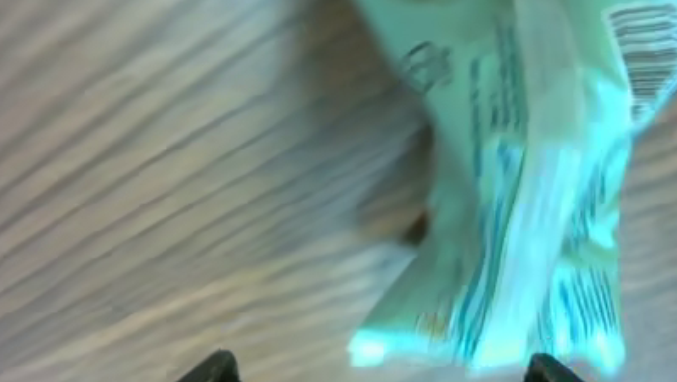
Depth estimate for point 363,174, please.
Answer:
Approximately 16.7 cm.
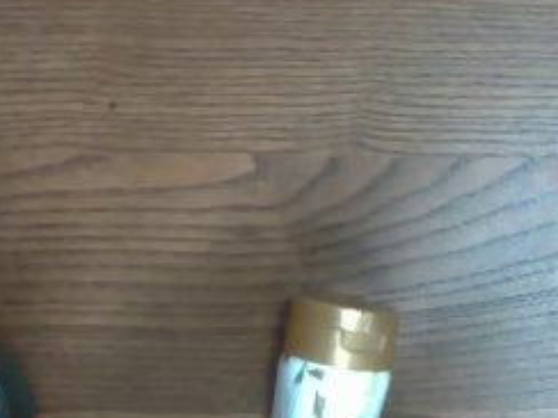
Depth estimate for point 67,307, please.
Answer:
Approximately 37.3 cm.
